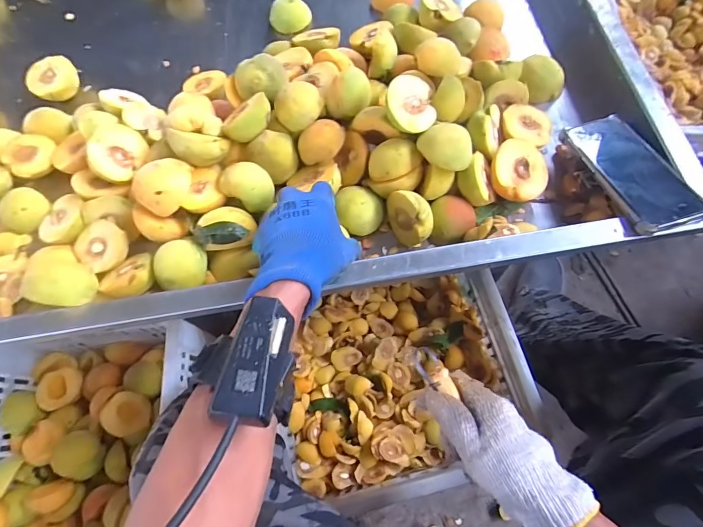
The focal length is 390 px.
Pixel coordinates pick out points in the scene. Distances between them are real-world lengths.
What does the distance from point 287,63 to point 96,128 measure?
24.7 centimetres

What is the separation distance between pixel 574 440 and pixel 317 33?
78.7cm

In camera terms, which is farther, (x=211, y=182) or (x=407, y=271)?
(x=211, y=182)

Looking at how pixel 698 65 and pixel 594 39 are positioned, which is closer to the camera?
pixel 594 39

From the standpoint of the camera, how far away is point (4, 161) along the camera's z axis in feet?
1.705

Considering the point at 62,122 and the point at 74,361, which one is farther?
the point at 74,361

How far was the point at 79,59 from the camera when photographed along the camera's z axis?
634mm

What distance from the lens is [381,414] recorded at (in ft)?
1.943

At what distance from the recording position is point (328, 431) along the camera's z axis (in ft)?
1.935

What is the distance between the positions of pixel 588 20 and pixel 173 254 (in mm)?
582

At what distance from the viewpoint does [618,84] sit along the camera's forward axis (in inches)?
18.09

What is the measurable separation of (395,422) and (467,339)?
0.552 ft

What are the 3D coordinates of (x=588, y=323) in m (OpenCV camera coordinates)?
(0.384, 0.099, 0.626)

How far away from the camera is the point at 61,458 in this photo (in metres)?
0.615

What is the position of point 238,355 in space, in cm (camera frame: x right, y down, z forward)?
(-6.3, 5.2, 22.3)

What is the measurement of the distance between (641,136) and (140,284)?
1.887 feet

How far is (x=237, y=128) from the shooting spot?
455 millimetres

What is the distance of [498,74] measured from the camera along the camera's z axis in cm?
48.1

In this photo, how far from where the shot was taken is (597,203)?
44.4cm

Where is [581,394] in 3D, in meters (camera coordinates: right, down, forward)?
(0.279, 0.159, 0.468)

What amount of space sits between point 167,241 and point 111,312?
0.092 m

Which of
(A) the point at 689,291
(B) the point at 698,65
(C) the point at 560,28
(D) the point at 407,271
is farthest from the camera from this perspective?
(A) the point at 689,291

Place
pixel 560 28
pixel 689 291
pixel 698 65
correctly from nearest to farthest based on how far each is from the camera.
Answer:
pixel 560 28, pixel 698 65, pixel 689 291
